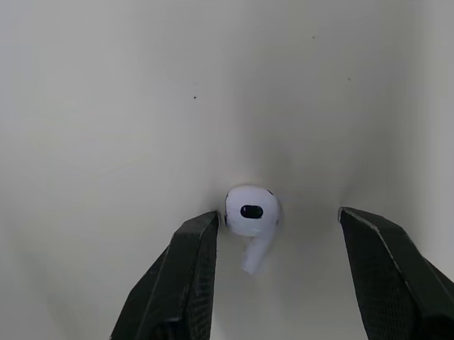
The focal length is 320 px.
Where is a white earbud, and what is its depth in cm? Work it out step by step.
Position in the image: (252, 211)
Edge pixels: (230, 229), (275, 229)
Apparent size = 275 − 230 = 45 px
Actual size ≈ 1.4 cm
Depth = focal length × actual size ÷ apparent size = 320 × 1.4 ÷ 45 = 10.0 cm
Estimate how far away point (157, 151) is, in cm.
9.5
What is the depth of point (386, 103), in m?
0.092
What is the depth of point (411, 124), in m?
0.094
